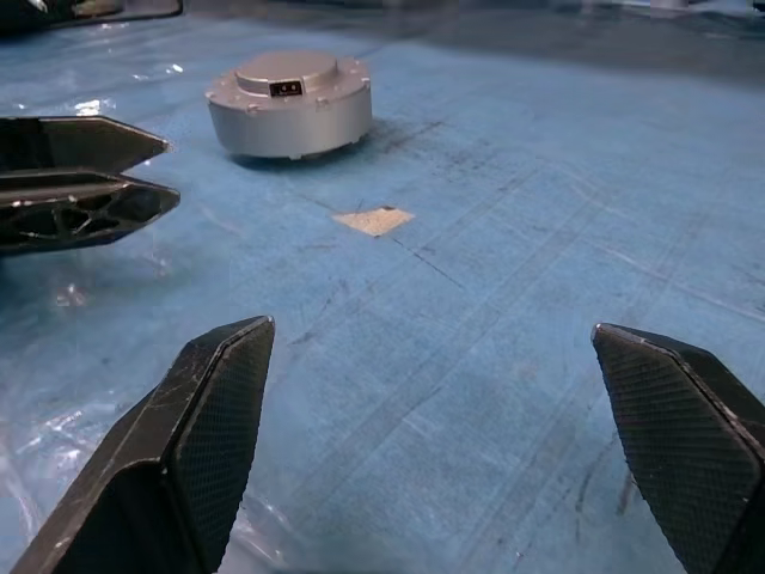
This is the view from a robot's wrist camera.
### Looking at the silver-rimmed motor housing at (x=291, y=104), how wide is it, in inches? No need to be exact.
The silver-rimmed motor housing at (x=291, y=104) has a width of 3 inches.

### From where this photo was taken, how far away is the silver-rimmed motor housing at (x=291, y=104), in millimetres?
The depth of the silver-rimmed motor housing at (x=291, y=104) is 240 millimetres.

